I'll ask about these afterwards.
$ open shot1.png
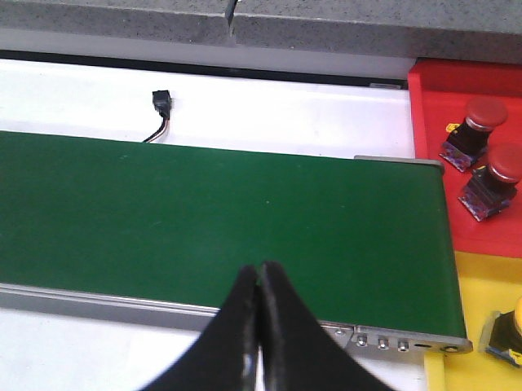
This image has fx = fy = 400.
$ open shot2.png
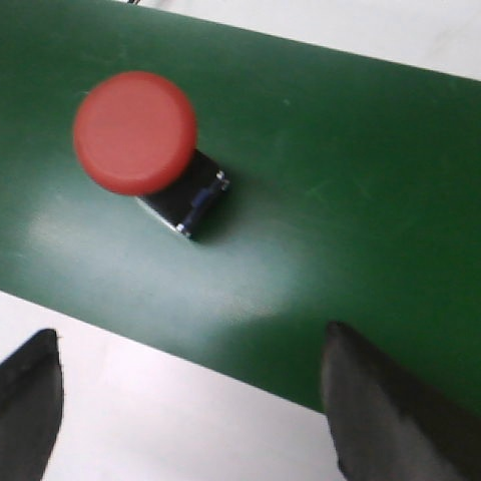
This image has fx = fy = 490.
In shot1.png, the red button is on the right.
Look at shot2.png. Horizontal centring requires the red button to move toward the right.
